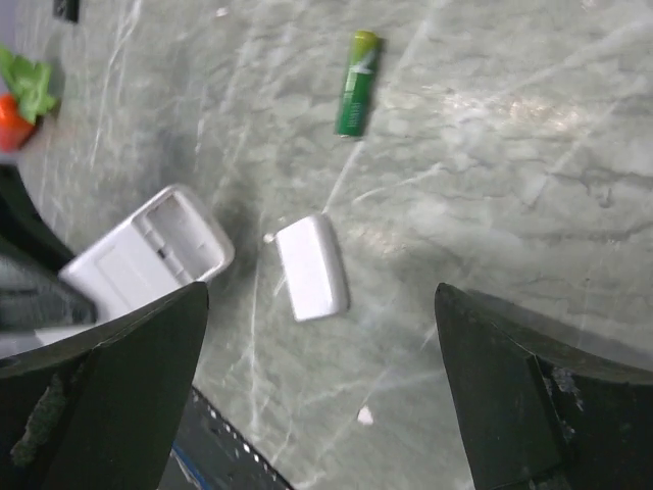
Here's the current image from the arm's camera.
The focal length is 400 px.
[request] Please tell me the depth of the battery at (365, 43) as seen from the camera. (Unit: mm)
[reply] 167
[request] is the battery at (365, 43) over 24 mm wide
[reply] No.
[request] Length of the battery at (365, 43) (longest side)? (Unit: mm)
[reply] 43
